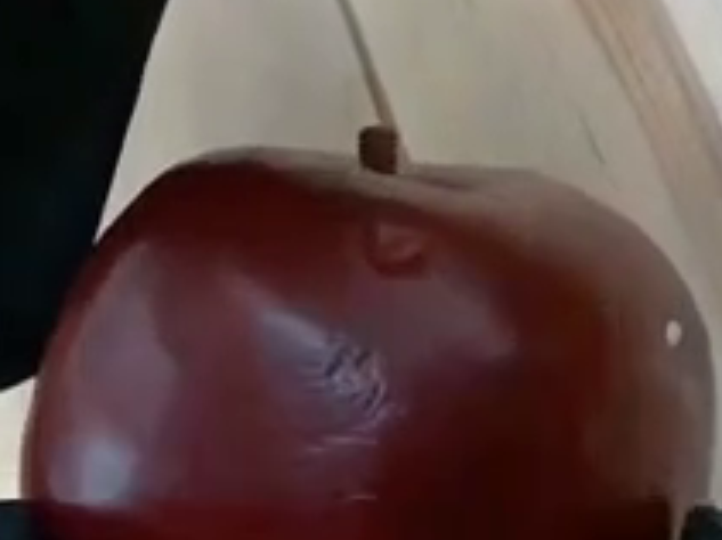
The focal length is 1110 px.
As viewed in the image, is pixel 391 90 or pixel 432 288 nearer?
pixel 432 288

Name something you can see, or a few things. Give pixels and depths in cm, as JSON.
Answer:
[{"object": "dark red apple", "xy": [350, 504], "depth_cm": 9.1}]

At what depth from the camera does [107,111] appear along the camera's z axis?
0.127 m

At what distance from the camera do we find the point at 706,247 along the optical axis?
159 mm

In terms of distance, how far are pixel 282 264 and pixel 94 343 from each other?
21 mm

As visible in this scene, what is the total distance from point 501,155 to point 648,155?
0.022 metres

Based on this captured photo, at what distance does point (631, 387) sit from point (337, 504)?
0.031 meters

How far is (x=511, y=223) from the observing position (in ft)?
0.340

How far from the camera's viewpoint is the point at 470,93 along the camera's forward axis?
0.179m

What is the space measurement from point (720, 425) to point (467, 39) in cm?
7.2

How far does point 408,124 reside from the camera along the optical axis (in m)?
0.181

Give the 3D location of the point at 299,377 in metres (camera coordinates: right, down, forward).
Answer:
(-0.005, 0.009, 0.094)

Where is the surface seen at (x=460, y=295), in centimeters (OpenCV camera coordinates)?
(0.8, 0.2, 9.6)

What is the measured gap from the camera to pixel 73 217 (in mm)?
128

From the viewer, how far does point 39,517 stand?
0.103 m

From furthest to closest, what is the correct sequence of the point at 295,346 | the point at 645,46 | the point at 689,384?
the point at 645,46, the point at 689,384, the point at 295,346

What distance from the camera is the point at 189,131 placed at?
0.198m
